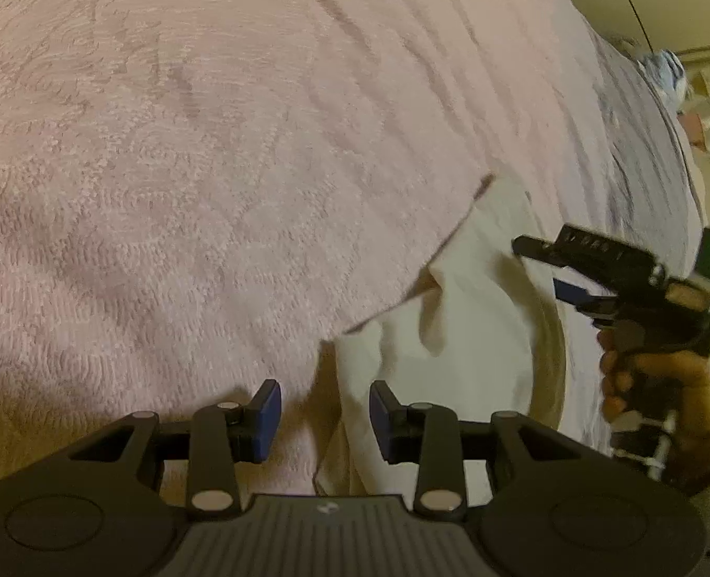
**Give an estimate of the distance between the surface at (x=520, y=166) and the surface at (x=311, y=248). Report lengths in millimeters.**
263 mm

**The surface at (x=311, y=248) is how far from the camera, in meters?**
0.195 m

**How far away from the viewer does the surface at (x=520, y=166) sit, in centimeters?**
35.1 cm

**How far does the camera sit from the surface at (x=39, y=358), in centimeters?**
11.2 cm

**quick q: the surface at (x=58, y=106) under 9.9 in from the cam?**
Yes

